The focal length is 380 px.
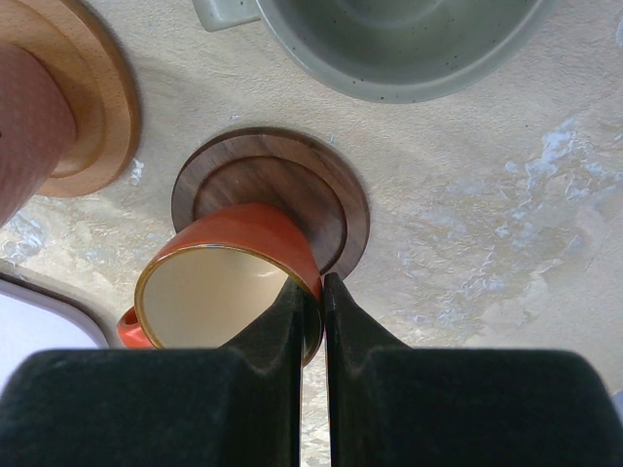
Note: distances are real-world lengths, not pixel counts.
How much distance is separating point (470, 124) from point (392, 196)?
0.139 ft

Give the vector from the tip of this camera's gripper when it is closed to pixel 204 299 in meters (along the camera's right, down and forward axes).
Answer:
(-0.046, 0.009, 0.008)

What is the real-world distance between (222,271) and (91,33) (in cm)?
10.0

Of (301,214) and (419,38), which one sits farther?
(301,214)

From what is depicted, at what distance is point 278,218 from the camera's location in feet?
0.50

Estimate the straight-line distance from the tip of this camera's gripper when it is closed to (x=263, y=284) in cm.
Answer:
3.7

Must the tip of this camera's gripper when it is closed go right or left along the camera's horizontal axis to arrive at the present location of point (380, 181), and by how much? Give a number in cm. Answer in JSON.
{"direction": "right", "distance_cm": 2.8}

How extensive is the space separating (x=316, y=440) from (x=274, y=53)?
0.26 meters

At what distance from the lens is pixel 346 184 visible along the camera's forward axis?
0.16m

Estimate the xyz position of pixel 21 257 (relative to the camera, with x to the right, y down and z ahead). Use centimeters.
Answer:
(-15.9, 1.0, 20.3)

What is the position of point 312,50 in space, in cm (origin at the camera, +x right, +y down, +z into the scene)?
(-0.1, -4.2, 8.5)

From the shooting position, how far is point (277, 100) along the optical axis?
0.487 feet

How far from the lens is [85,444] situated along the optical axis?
0.098ft

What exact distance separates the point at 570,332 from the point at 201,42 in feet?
0.75

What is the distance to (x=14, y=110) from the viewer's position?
11.7 cm

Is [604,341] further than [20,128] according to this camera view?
Yes

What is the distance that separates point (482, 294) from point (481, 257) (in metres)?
0.02

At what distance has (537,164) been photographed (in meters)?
0.16

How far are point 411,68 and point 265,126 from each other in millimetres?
76

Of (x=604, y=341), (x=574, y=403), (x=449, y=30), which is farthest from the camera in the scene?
(x=604, y=341)

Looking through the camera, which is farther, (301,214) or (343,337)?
(301,214)

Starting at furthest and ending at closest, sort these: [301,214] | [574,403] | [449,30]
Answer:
1. [301,214]
2. [449,30]
3. [574,403]

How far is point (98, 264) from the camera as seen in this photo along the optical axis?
0.20 meters

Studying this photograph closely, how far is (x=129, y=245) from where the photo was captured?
0.19 m

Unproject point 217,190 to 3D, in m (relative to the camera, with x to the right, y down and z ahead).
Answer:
(-0.043, -0.021, 0.166)

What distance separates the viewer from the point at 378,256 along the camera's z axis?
18.7 centimetres

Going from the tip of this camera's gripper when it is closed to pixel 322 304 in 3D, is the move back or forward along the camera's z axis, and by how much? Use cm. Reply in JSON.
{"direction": "back", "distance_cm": 2.2}
